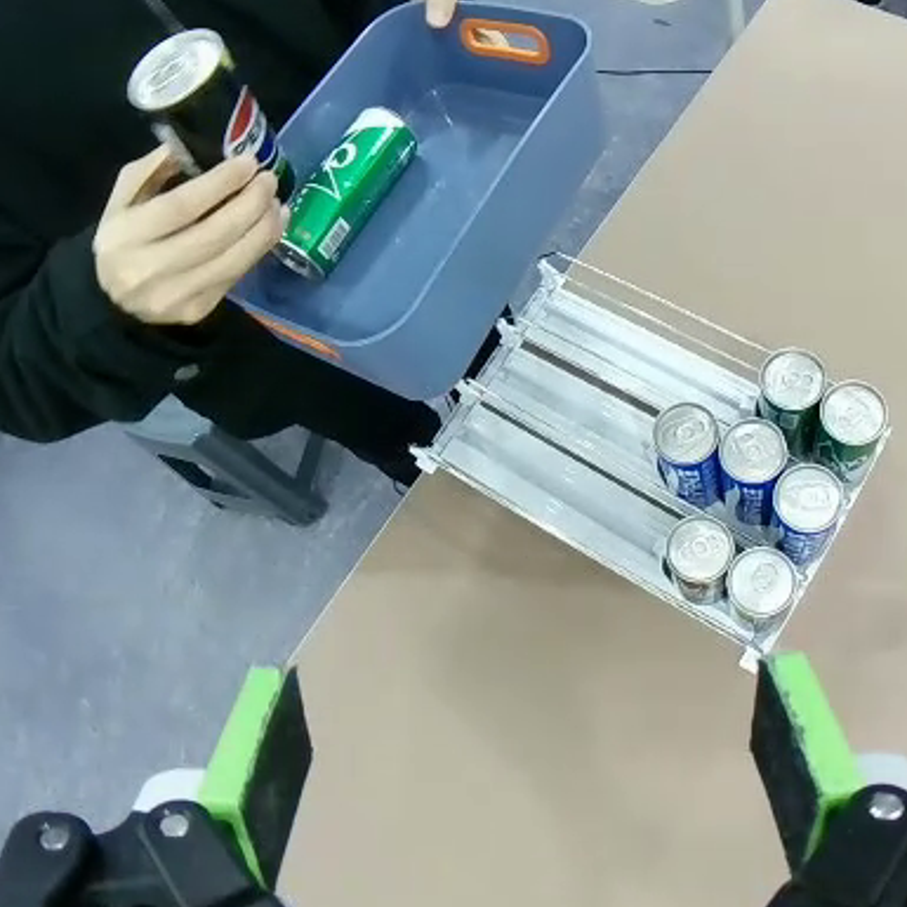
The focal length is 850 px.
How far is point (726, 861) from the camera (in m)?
0.634
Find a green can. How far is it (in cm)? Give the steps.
Pixel: (363, 168)
Edges: (288, 267), (398, 117)
Size in the image = √((398 - 288)² + (267 - 117)²) = 186 px
Actual size ≈ 13.7 cm
Distance = focal length × actual size / size in the image = 850 × 13.7 / 186 = 62.6 cm
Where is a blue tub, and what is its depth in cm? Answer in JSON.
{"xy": [505, 111], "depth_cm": 63.3}
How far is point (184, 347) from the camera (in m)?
0.578
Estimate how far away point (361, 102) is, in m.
0.626
